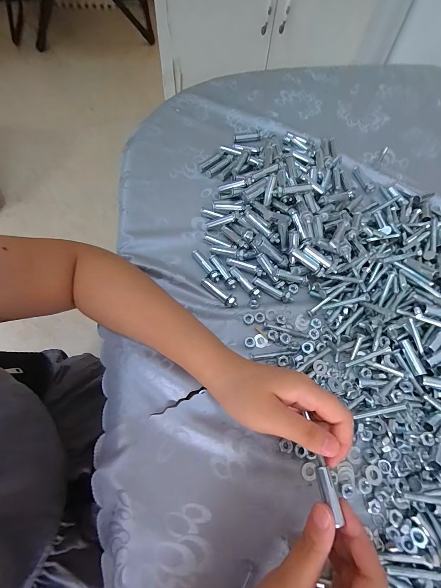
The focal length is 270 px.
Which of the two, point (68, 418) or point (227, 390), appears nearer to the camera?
point (227, 390)

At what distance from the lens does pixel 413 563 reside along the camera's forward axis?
9.30 inches

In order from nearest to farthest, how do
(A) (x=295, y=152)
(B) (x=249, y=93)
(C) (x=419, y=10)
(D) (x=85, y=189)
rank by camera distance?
(A) (x=295, y=152) < (B) (x=249, y=93) < (C) (x=419, y=10) < (D) (x=85, y=189)

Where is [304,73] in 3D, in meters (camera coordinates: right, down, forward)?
(0.179, -0.472, 0.579)

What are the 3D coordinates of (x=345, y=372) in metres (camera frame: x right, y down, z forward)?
(0.144, 0.090, 0.310)

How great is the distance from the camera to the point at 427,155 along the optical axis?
0.485 m

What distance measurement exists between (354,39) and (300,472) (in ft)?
4.660

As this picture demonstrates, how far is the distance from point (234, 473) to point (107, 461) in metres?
0.130

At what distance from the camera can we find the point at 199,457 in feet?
0.899

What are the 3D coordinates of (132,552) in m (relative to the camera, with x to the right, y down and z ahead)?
(-0.079, 0.233, 0.244)

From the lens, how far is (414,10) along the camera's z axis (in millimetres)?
930

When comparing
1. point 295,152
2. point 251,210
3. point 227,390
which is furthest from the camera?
point 295,152

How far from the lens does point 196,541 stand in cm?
24.8

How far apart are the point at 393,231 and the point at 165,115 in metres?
0.430

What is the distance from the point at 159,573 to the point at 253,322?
0.824ft

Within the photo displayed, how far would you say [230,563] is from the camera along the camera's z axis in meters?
0.241

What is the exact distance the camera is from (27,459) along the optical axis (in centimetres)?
28.4

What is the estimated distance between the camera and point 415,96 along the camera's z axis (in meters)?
0.553

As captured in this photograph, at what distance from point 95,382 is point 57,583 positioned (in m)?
0.234

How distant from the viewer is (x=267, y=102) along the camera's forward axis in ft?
1.696

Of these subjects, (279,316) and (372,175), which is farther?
(372,175)

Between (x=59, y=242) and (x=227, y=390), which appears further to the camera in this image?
(x=59, y=242)

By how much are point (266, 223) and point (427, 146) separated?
0.386 metres
